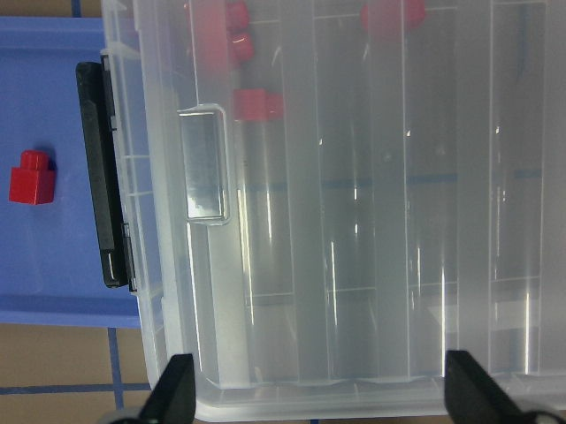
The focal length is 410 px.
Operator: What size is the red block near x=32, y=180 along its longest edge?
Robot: ~5.8 cm
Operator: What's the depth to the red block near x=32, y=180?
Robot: ~43.7 cm
